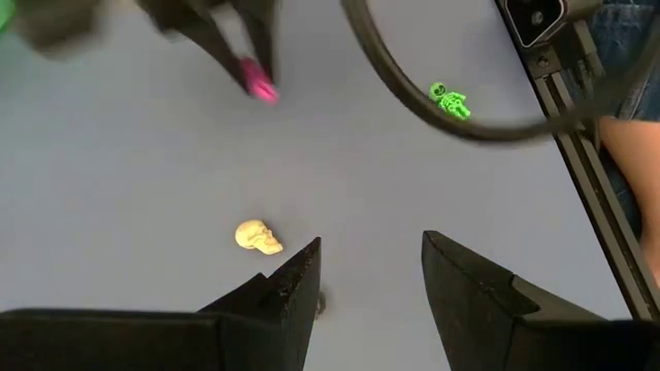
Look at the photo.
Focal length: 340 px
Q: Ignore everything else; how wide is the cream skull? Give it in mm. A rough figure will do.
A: 18 millimeters.
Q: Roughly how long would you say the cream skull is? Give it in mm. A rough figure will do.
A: 30 millimeters.
